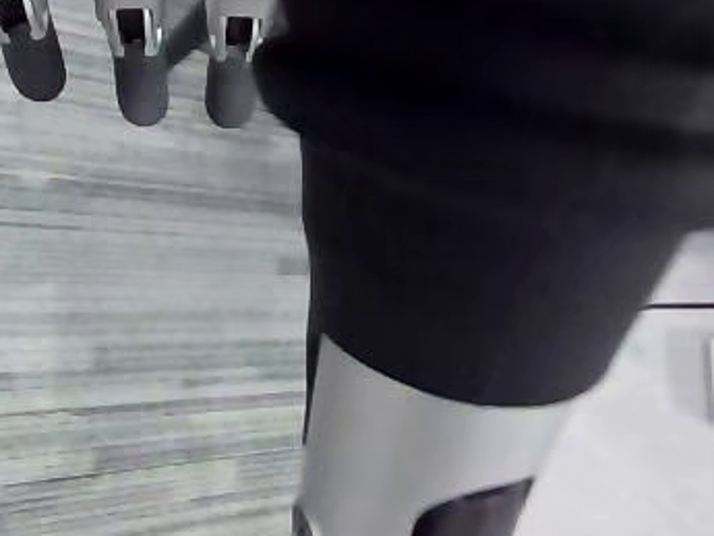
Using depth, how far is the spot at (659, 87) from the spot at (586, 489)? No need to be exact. 796 millimetres
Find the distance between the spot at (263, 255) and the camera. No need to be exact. 777 millimetres
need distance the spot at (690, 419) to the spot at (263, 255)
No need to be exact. 473 millimetres
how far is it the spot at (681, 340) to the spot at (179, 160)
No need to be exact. 562 millimetres
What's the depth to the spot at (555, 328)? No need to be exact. 55 millimetres
